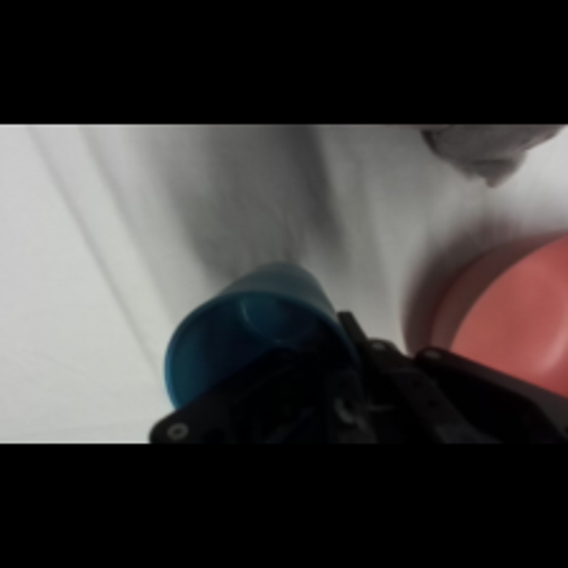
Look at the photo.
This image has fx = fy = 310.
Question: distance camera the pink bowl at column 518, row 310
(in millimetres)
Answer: Roughly 248mm from the viewpoint.

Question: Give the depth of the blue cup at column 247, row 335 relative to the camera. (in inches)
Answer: The blue cup at column 247, row 335 sits about 7.0in away.

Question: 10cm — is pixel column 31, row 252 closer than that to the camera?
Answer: no

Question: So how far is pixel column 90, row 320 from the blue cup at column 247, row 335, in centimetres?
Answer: Just about 14.4cm.

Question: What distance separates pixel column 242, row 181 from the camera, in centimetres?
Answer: About 21.2cm from the camera.

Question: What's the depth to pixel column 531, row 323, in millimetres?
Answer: It's 251mm away.

